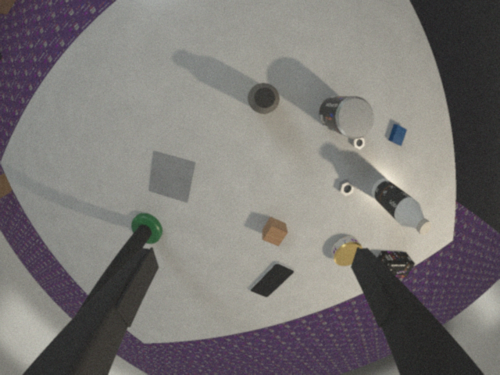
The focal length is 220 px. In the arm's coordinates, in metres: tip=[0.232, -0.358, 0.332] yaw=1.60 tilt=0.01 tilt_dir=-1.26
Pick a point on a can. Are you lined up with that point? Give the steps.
Can: at (347, 116)
Going straight down, the gripper lands at: (255, 134)
Offset right in the image ≈ 0.151 m
Offset up in the image ≈ 0.052 m
Image right, in the arm's axes = (cos(yaw), sin(yaw)) = (cos(1.60), sin(1.60)) = (-0.029, 1.000)
Image up, in the arm's axes = (-sin(yaw), cos(yaw)) = (-1.000, -0.029)
Move = offset right · image right + offset up · image up = 0.151 · (-0.029, 1.000) + 0.052 · (-1.000, -0.029) = (-0.056, 0.149) m
New position = tip + move = (0.232, -0.358) + (-0.056, 0.149) = (0.176, -0.209) m
Distance to move = √((-0.056)² + 0.149²) = 0.159 m
Lined up (within 0.02 m)? 0.159 ≥ 0.02, so no
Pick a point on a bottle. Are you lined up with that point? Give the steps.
Bottle: at (263, 98)
Going straight down, the gripper lands at: (255, 134)
Offset right in the image ≈ 0.011 m
Offset up in the image ≈ 0.074 m
Image right, in the arm's axes = (cos(yaw), sin(yaw)) = (cos(1.60), sin(1.60)) = (-0.029, 1.000)
Image up, in the arm's axes = (-sin(yaw), cos(yaw)) = (-1.000, -0.029)
Move = offset right · image right + offset up · image up = 0.011 · (-0.029, 1.000) + 0.074 · (-1.000, -0.029) = (-0.074, 0.009) m
New position = tip + move = (0.232, -0.358) + (-0.074, 0.009) = (0.158, -0.349) m
Distance to move = √((-0.074)² + 0.009²) = 0.075 m
Lined up (within 0.02 m)? 0.075 ≥ 0.02, so no
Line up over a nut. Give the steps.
Nut: at (344, 184)
Going straight down, the gripper lands at: (255, 134)
Offset right in the image ≈ 0.201 m
Offset up in the image ≈ -0.107 m
Image right, in the arm's axes = (cos(yaw), sin(yaw)) = (cos(1.60), sin(1.60)) = (-0.029, 1.000)
Image up, in the arm's axes = (-sin(yaw), cos(yaw)) = (-1.000, -0.029)
Move = offset right · image right + offset up · image up = 0.201 · (-0.029, 1.000) + (-0.107) · (-1.000, -0.029) = (0.101, 0.204) m
New position = tip + move = (0.232, -0.358) + (0.101, 0.204) = (0.333, -0.154) m
Distance to move = √(0.101² + 0.204²) = 0.228 m
Lined up already (within 0.02 m)? 0.228 ≥ 0.02, so no
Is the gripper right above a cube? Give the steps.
Cube: at (274, 231)
Going straight down, the gripper lands at: (255, 134)
Offset right in the image ≈ 0.042 m
Offset up in the image ≈ -0.210 m
Image right, in the arm's axes = (cos(yaw), sin(yaw)) = (cos(1.60), sin(1.60)) = (-0.029, 1.000)
Image up, in the arm's axes = (-sin(yaw), cos(yaw)) = (-1.000, -0.029)
Move = offset right · image right + offset up · image up = 0.042 · (-0.029, 1.000) + (-0.210) · (-1.000, -0.029) = (0.209, 0.048) m
New position = tip + move = (0.232, -0.358) + (0.209, 0.048) = (0.441, -0.310) m
Distance to move = √(0.209² + 0.048²) = 0.214 m
Lined up (within 0.02 m)? 0.214 ≥ 0.02, so no
